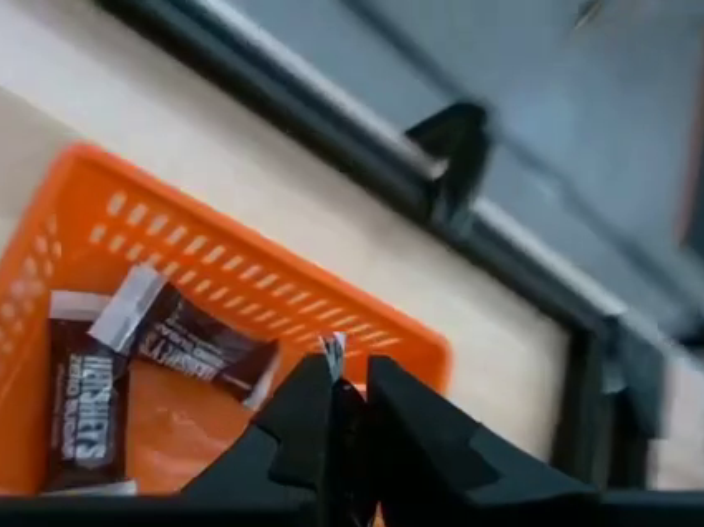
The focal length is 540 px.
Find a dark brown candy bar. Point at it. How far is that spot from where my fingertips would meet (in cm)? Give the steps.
Where the fingertips would meet: at (363, 388), depth: about 10.9 cm
Dark brown candy bar: at (90, 370), depth: about 18.5 cm
Forward = object depth - fingertip depth = 18.5 - 10.9 = 7.6 cm
Right of the fingertips: about -8.6 cm
Down from the fingertips: about 0.7 cm
Straight-line distance = sqrt(forward^2 + right^2 + down^2) = sqrt(7.6^2 + (-8.6)^2 + 0.7^2) = 11.5 cm
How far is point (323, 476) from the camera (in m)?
0.063
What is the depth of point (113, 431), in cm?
18.4
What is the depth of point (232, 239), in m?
0.175
